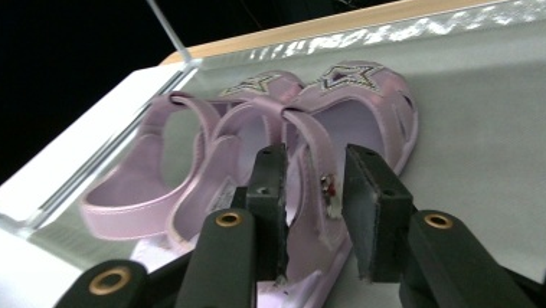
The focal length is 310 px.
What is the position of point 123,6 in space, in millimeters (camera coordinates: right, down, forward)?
(-406, -402, 852)

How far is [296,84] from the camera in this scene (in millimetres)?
212

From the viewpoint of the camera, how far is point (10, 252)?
0.284 m

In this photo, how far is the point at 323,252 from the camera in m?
0.093

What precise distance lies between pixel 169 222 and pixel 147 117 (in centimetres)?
6.4

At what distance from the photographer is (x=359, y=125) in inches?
6.79

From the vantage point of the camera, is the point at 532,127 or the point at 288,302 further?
the point at 532,127

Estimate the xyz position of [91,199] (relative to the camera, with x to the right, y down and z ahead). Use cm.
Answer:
(-8.5, 2.1, 15.0)

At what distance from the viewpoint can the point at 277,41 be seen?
0.352 meters

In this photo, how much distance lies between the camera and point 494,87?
0.563ft

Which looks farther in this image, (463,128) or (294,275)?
(463,128)

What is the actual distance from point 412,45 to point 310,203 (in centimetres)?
19.9

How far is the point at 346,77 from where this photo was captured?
6.62 inches

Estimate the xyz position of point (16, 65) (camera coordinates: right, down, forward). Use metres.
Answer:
(-0.587, -0.204, 0.731)

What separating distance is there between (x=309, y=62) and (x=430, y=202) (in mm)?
179

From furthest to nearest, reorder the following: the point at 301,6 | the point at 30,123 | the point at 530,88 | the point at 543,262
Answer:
the point at 301,6 → the point at 30,123 → the point at 530,88 → the point at 543,262

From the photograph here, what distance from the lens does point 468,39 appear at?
209mm

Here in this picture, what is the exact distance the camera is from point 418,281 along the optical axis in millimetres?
64

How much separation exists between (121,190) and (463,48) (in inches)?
9.09

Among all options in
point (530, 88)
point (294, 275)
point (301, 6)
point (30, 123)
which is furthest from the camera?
point (301, 6)

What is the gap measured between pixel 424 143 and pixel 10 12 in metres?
0.904

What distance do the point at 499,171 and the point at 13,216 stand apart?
418mm

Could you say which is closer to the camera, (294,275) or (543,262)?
(294,275)
